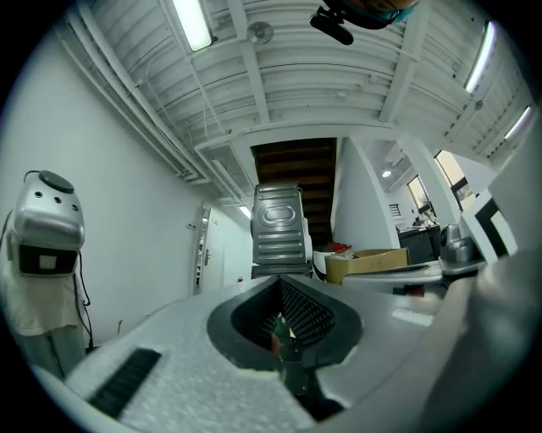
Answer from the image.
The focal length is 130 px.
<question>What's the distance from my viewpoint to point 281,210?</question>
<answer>around 123.2 centimeters</answer>
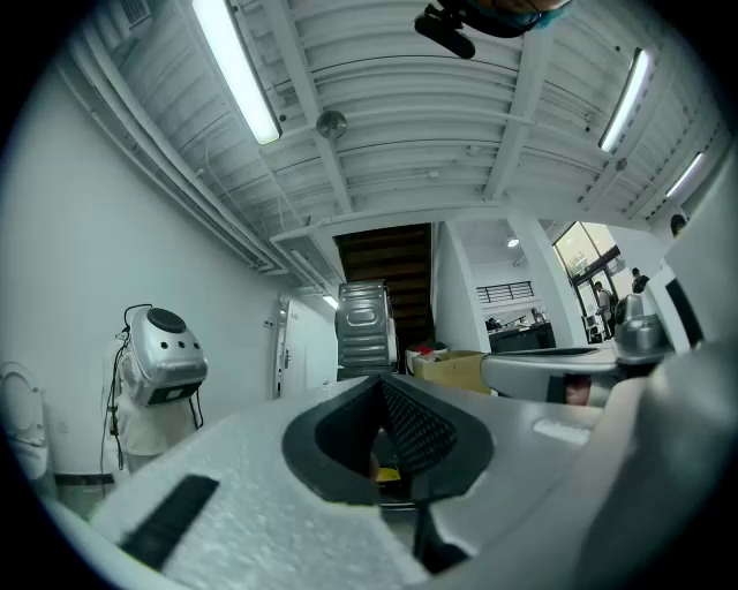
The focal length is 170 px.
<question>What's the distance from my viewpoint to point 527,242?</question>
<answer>around 157.6 centimeters</answer>
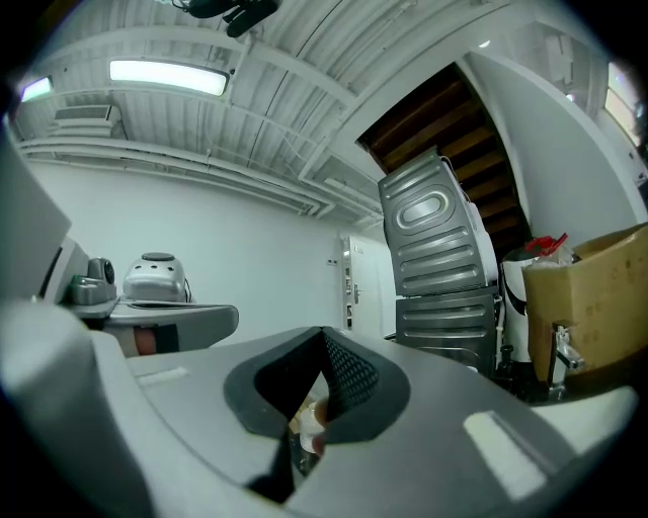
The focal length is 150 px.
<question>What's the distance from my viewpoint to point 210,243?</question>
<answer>around 153.8 centimeters</answer>
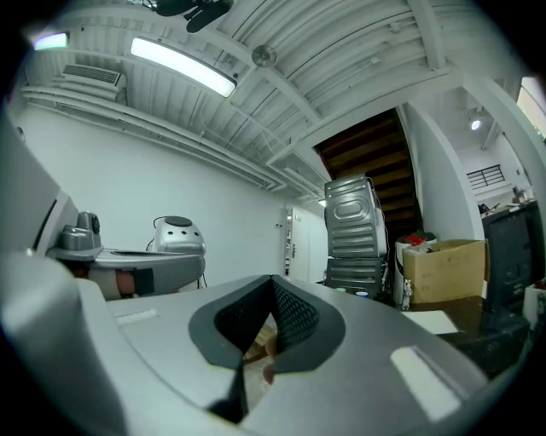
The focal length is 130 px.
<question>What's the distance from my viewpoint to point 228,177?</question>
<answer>around 223.4 centimeters</answer>
